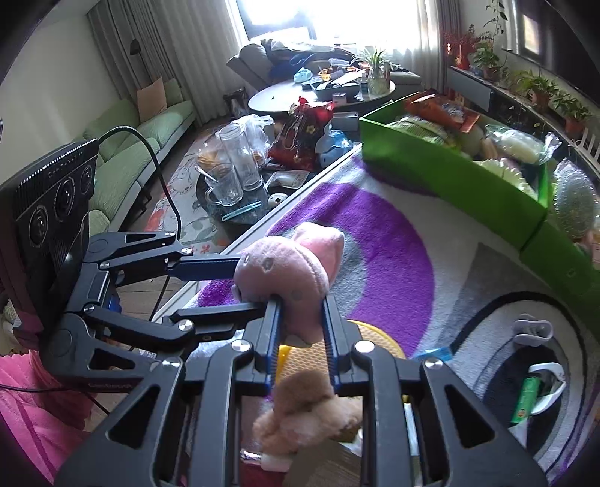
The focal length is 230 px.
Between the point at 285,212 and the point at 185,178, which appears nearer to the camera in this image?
the point at 285,212

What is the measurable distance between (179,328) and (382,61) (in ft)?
3.490

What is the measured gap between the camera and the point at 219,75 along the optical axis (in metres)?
1.751

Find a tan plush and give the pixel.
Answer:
(307,408)

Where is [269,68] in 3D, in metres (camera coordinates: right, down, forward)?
(-0.225, -1.192, 1.222)

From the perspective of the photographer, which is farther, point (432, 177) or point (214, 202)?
point (214, 202)

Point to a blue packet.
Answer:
[434, 353]

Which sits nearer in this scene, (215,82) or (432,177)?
(432,177)

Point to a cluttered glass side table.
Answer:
(240, 202)

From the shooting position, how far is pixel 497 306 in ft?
0.530

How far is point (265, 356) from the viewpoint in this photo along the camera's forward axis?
0.250ft

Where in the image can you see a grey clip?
[532,330]

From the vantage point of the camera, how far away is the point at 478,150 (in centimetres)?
24.8

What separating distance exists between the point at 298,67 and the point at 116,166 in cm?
139.2

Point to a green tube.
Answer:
[526, 401]

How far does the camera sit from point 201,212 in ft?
3.810

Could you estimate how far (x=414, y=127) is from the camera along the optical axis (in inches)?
10.29

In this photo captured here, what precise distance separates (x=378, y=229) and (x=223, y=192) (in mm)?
489

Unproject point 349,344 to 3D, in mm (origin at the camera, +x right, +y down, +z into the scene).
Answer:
(18, 39, 82)

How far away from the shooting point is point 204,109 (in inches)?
79.55

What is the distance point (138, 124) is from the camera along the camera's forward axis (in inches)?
66.18

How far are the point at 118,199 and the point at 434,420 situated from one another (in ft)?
5.069
